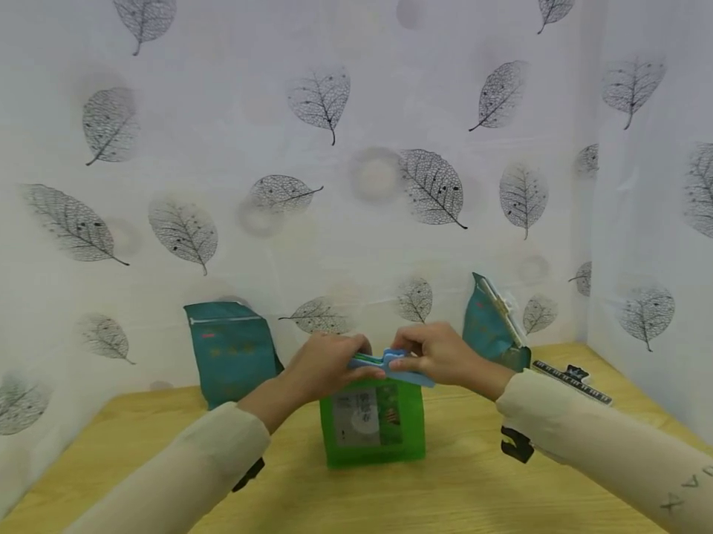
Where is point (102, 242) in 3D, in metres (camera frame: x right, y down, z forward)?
(-0.411, -0.044, 0.600)

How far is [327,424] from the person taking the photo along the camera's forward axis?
493 mm

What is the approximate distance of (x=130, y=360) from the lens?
70.5 cm

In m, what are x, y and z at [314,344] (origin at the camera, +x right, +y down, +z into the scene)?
(-0.053, 0.109, 0.449)

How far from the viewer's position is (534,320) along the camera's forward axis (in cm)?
71.0

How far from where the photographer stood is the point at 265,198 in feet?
1.904

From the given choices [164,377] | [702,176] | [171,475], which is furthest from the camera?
[164,377]

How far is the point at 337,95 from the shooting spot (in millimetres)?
516

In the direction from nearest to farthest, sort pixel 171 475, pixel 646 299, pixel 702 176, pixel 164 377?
pixel 171 475 → pixel 702 176 → pixel 646 299 → pixel 164 377

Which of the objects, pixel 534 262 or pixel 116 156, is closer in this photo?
pixel 116 156

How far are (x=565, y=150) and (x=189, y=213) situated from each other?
654mm

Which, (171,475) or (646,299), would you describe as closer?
(171,475)

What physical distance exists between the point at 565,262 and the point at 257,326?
608 mm

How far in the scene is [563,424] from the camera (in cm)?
31.6

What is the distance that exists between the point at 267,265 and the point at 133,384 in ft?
1.299

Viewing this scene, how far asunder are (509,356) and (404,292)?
0.727 ft

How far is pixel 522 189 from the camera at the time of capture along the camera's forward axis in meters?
0.602

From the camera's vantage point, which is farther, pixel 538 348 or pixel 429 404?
pixel 538 348

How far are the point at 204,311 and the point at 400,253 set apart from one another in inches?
14.45

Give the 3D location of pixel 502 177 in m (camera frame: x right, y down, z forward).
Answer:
(0.253, -0.172, 0.590)

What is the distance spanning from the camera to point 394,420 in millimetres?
497

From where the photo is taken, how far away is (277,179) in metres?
0.567

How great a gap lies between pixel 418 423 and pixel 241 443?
0.888 feet
